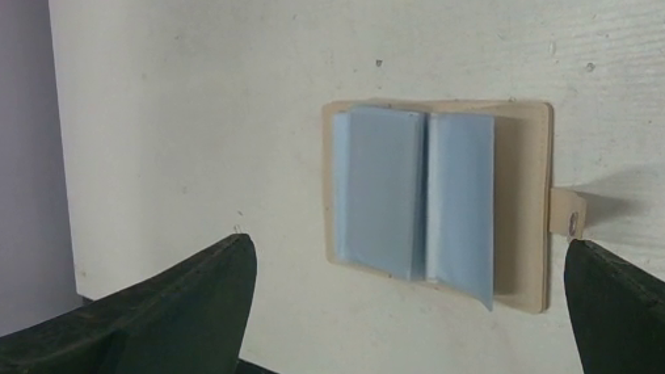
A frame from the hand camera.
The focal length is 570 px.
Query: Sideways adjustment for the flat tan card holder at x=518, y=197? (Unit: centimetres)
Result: 5.3 to the right
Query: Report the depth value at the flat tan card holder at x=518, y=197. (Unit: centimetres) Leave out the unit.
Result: 28.5
